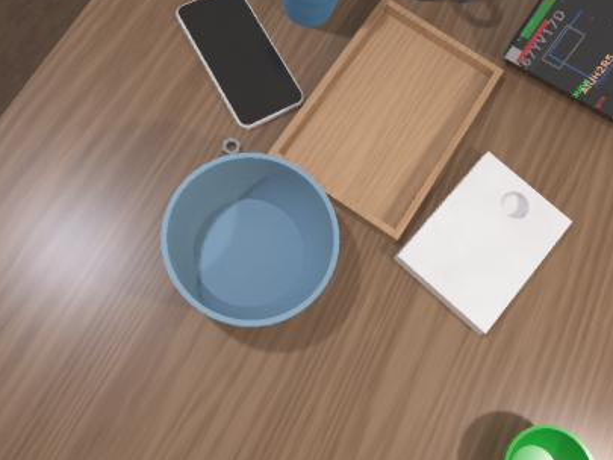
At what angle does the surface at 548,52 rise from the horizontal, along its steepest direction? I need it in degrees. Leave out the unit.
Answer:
47
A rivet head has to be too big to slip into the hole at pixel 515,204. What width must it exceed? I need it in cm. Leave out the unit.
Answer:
2.9
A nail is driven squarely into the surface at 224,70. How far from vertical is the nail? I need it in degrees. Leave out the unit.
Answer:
0
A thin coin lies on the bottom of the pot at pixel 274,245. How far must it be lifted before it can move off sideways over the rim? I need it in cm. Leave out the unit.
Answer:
6.3
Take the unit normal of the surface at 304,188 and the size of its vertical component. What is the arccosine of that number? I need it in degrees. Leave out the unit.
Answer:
83
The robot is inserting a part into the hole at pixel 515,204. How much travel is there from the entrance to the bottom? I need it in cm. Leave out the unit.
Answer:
0.9
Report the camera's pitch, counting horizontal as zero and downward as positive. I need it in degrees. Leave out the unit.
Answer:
74
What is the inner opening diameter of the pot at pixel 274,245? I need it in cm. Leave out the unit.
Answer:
13.9
